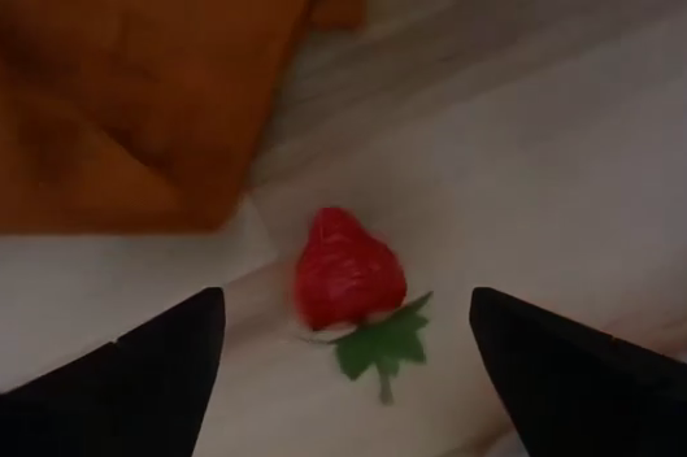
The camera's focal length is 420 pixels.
Does the end effector need a leftward or rightward shift to align with the orange cloth at x=88, y=111?
left
In the wrist camera's image, what's the vertical gap between the orange cloth at x=88, y=111 and the gripper's pointing direction?
up 4.9 centimetres
How far is the fingertip position from the strawberry at x=346, y=271?
1.0 centimetres
In the direction the gripper is pointing, how far off is the orange cloth at x=88, y=111?
1.4 centimetres
